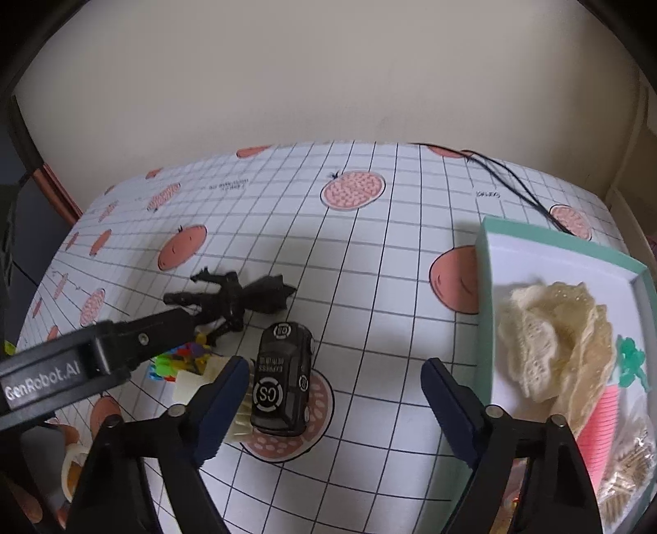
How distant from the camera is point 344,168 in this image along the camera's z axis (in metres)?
0.268

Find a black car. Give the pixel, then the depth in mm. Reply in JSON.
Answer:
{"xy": [283, 380], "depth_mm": 127}

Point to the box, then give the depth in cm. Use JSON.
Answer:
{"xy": [486, 288], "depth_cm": 14.1}

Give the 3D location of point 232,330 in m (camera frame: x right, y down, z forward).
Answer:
(-0.071, 0.028, 0.166)

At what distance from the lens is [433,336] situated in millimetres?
154

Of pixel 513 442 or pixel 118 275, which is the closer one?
pixel 513 442

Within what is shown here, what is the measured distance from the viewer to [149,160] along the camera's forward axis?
1.575ft

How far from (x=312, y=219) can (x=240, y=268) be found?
0.080 m

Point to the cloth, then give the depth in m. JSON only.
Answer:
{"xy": [370, 255], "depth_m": 0.196}

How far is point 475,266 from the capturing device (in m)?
0.175

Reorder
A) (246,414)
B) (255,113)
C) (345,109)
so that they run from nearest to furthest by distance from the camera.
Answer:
(246,414) < (345,109) < (255,113)

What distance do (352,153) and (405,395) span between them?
0.915 feet

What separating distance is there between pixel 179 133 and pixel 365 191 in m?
0.478

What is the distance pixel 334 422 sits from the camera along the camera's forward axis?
0.136m

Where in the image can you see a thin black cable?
(505, 180)

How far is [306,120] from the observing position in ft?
1.157

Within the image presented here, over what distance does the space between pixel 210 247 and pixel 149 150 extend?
1.719ft

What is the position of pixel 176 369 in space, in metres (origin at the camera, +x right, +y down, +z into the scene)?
(-0.099, 0.050, 0.132)

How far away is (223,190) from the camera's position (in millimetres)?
291

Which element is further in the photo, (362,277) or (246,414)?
(362,277)

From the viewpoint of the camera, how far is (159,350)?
92 mm
